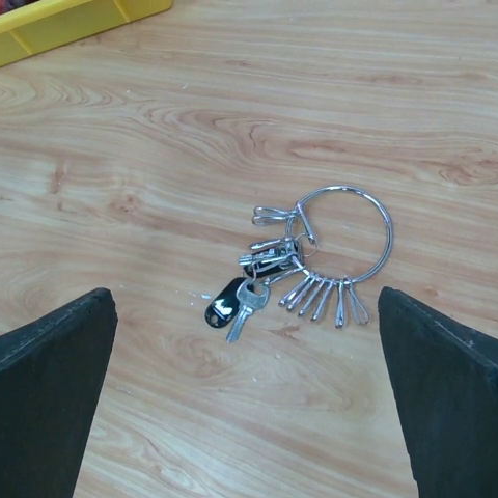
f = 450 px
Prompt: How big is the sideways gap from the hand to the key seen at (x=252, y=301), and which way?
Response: right by 1.0cm

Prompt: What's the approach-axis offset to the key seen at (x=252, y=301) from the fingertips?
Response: 11.4cm

